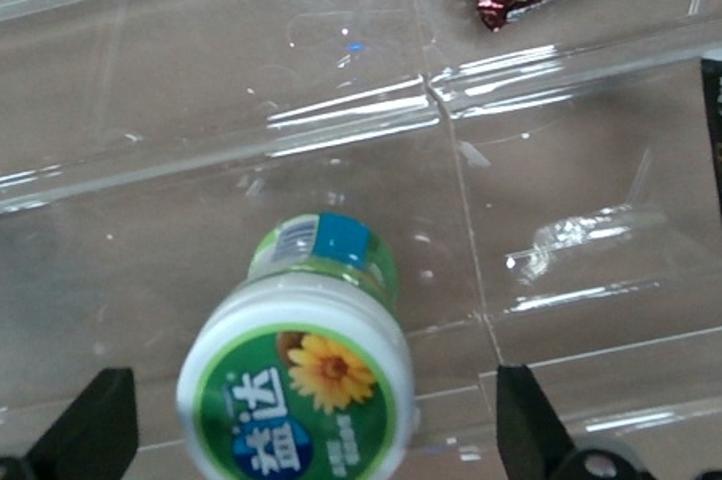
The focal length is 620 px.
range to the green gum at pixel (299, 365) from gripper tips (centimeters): 2.2
